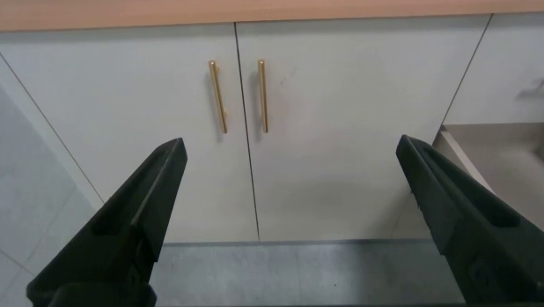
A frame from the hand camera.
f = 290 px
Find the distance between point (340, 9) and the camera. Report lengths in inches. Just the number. 16.8
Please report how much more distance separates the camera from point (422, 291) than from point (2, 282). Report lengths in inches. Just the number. 15.1
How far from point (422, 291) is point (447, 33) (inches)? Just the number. 30.9
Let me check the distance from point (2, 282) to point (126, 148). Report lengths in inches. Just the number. 12.6
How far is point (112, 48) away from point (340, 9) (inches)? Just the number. 14.6
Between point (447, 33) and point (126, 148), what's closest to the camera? point (447, 33)
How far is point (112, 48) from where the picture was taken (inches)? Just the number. 18.3
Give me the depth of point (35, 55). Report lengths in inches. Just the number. 18.4
